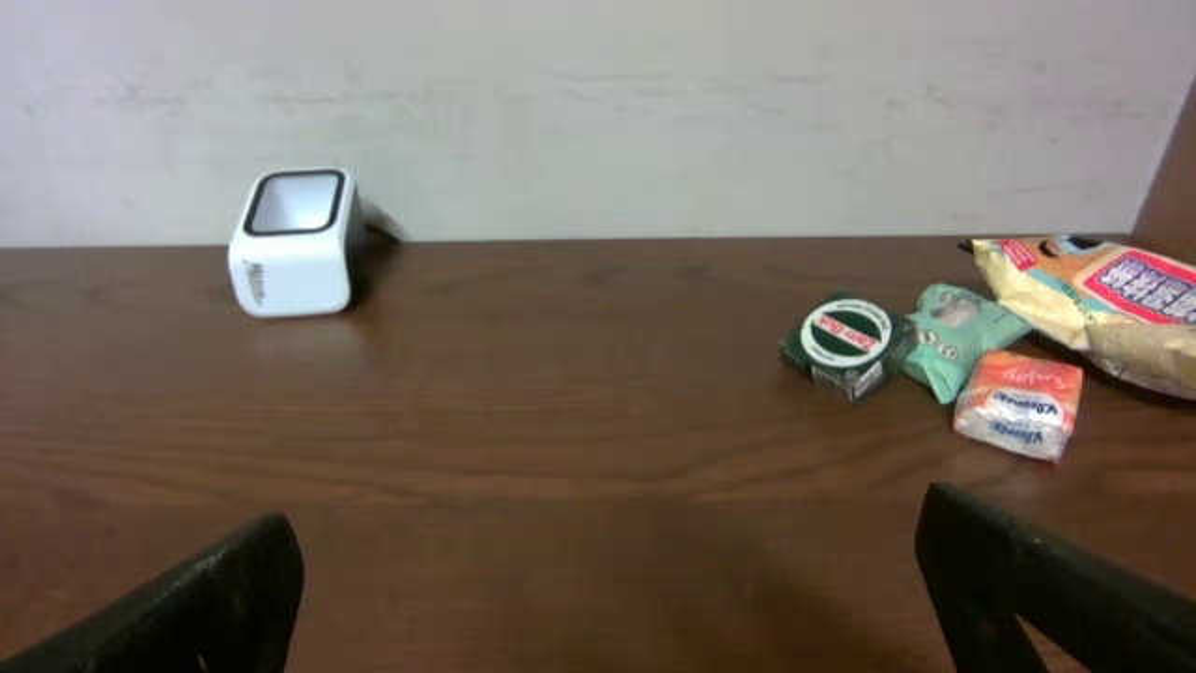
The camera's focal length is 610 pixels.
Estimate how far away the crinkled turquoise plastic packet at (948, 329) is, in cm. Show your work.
Real size: about 5.6 cm
Edges: (920, 301), (978, 359)
Apparent size = sqrt((978 - 920)^2 + (359 - 301)^2) = 82 px
Depth = focal length * real size / apparent size = 610 * 5.6 / 82 = 41.7 cm
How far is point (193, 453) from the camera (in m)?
0.35
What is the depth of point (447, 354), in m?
0.44
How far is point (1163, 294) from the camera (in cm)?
39.5
